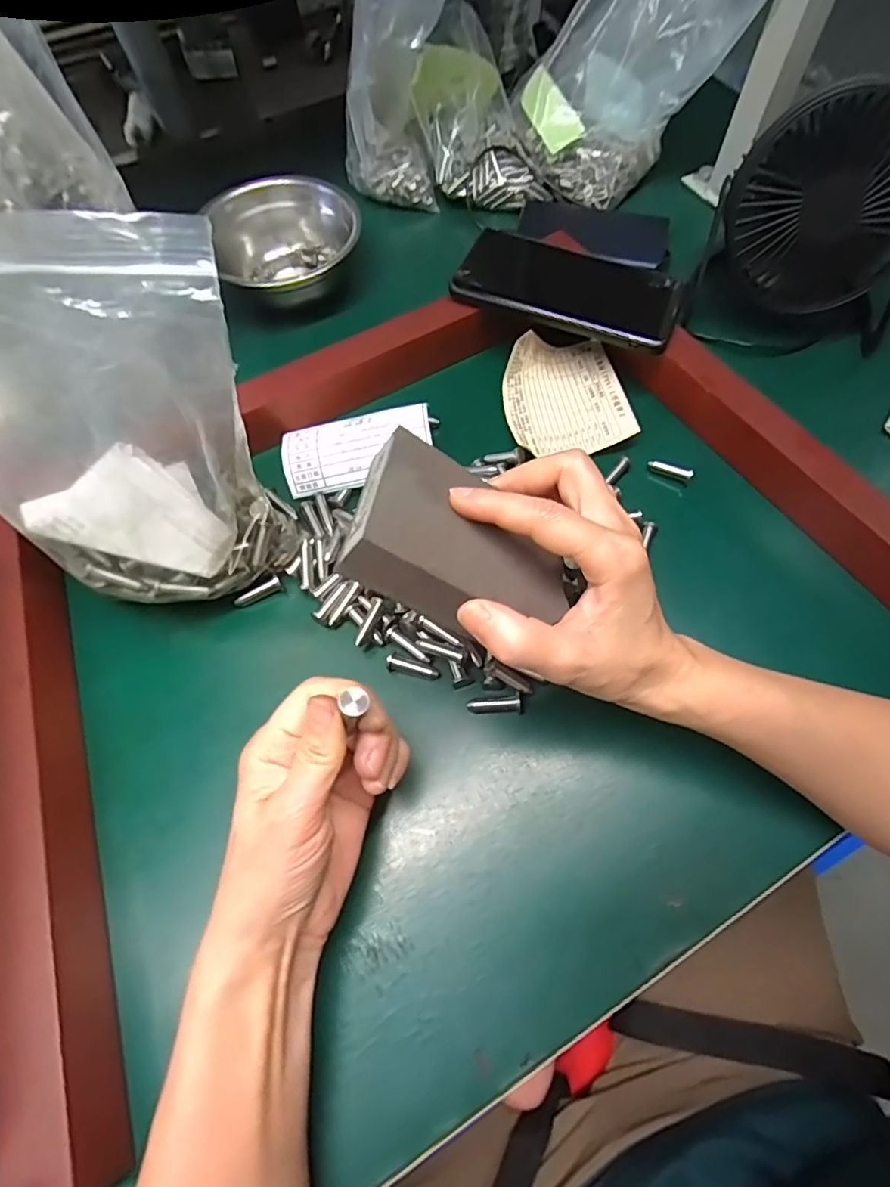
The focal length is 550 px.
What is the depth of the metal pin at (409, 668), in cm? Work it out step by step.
Edge pixels: (386, 660), (440, 673)
Actual span ≈ 3.2 cm
Span in the image = √((440 − 386)² + (673 − 660)²) = 56 px
Distance = focal length × actual span ÷ span in the image = 550 × 3.2 ÷ 56 = 31.4 cm
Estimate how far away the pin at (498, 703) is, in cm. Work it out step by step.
Edge pixels: (466, 704), (522, 702)
Actual span ≈ 3.1 cm
Span in the image = √((522 − 466)² + (704 − 702)²) = 56 px
Distance = focal length × actual span ÷ span in the image = 550 × 3.1 ÷ 56 = 30.4 cm
